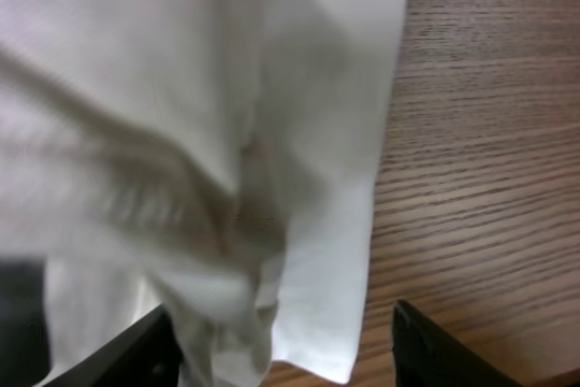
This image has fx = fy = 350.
- For this frame, decide whether the end effector is aligned with the white T-shirt near (x=159, y=161) to within 23 millimetres. Yes or no?
- No
